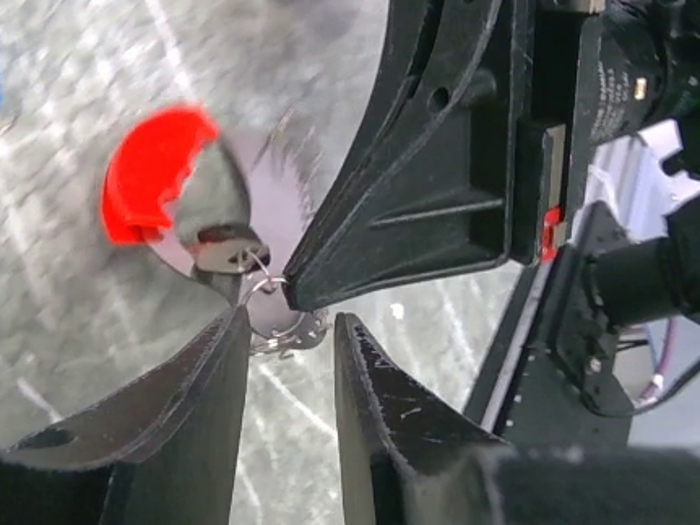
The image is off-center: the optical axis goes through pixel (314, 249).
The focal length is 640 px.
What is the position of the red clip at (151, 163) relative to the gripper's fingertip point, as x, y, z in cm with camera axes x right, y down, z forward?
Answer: [-5.4, -4.9, 8.4]
